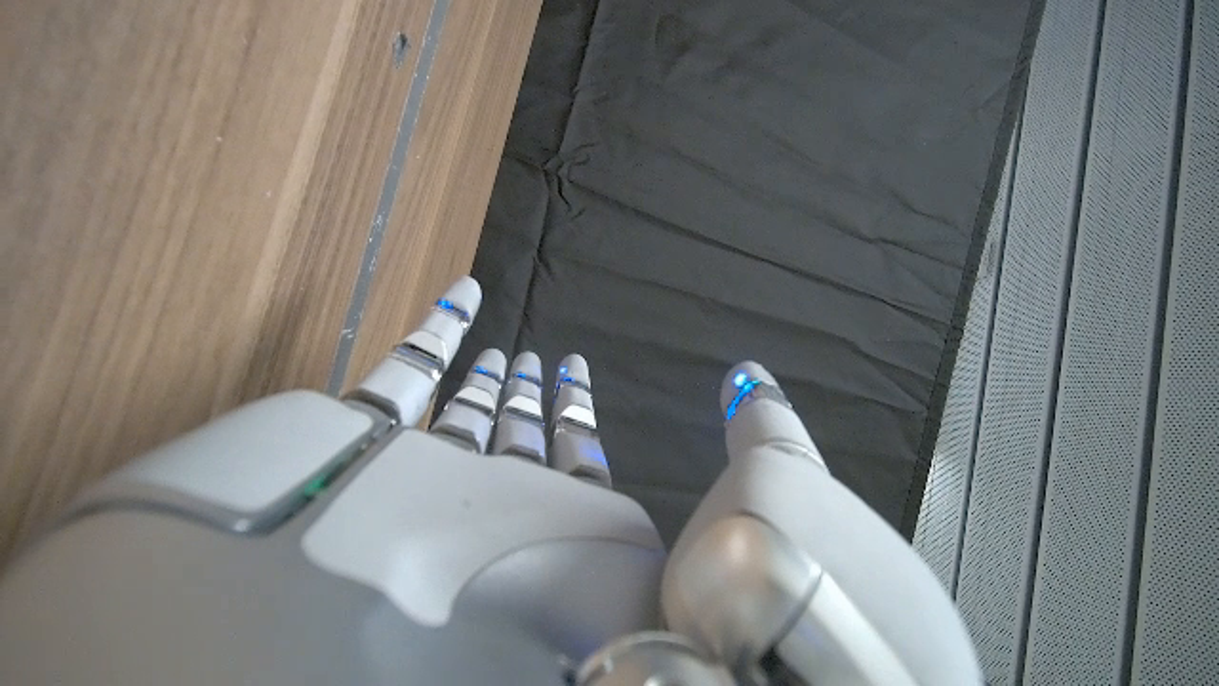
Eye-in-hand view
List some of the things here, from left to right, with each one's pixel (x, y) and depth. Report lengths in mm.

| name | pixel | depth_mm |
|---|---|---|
| black fabric sheet | [684, 193] | 670 |
| grey perforated metal panel | [941, 515] | 1417 |
| grey perforated metal panel | [999, 547] | 1236 |

